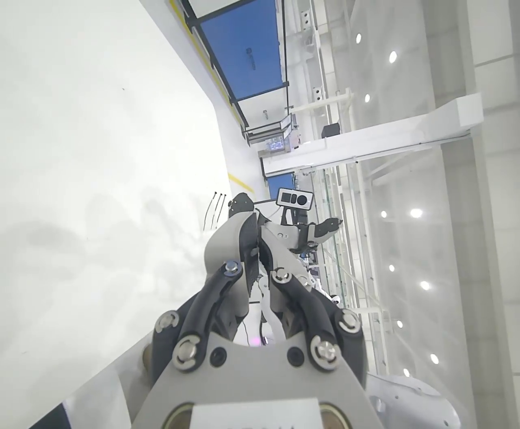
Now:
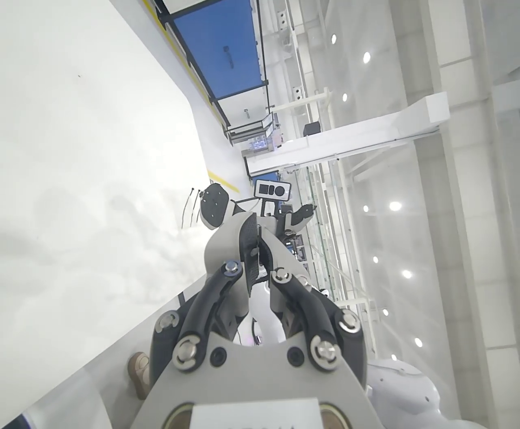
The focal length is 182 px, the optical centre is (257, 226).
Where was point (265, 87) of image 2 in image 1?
[285, 88]
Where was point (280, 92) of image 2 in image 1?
[300, 92]
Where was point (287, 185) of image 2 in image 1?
[309, 194]
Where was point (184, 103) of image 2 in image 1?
[209, 108]
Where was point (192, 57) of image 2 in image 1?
[216, 59]
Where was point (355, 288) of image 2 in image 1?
[368, 296]
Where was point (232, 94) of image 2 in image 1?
[252, 96]
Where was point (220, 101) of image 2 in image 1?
[240, 102]
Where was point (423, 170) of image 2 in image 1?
[450, 176]
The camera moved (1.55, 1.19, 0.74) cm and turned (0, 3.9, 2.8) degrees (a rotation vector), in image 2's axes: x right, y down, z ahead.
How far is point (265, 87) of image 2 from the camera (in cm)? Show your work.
In image 1: (285, 88)
Lens distortion: small
Without the rotation = (285, 88) rotated by (0, -3.9, -2.8) degrees = (266, 88)
Shift in x = 266 - 265 = 1 px, too small to triangulate
Depth by eye ≈ 283.5 cm
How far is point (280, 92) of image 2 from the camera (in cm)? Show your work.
In image 1: (300, 92)
Lens distortion: small
Without the rotation = (300, 92) rotated by (0, -3.9, -2.8) degrees = (281, 92)
Shift in x = 281 - 280 = 1 px, too small to triangulate
Depth by eye ≈ 506.3 cm
